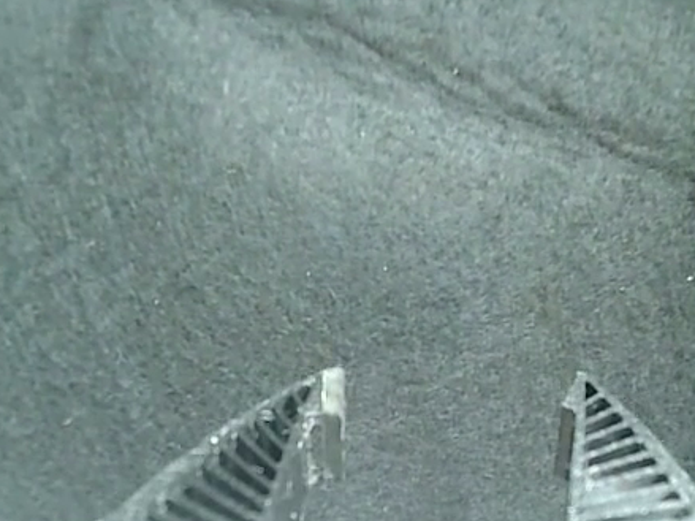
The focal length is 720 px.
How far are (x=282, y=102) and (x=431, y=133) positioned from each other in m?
0.033

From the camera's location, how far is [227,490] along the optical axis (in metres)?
0.096

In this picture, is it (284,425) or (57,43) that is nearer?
(284,425)

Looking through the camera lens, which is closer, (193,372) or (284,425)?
(284,425)

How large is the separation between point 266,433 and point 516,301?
68 millimetres

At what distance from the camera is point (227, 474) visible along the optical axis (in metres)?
0.099

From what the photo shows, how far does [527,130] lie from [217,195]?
0.070 metres

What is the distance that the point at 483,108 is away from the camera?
0.160m

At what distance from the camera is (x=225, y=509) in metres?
0.093

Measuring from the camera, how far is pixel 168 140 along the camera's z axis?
15.2cm

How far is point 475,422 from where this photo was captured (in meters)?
0.148

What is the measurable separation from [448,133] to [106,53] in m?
0.073

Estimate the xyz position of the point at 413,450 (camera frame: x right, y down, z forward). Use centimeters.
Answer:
(1.4, 3.9, 14.6)

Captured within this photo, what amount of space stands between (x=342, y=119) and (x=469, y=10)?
0.040 meters

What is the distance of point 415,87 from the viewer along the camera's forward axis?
0.523ft

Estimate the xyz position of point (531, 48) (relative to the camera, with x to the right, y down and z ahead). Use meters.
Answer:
(0.042, -0.048, 0.164)

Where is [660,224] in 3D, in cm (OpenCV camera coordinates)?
(7.1, -0.8, 16.0)

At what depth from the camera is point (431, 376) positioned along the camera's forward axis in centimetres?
14.9

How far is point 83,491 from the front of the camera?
13.9 centimetres

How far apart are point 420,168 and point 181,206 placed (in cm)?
5.1

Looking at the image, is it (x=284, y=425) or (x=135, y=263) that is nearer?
(x=284, y=425)
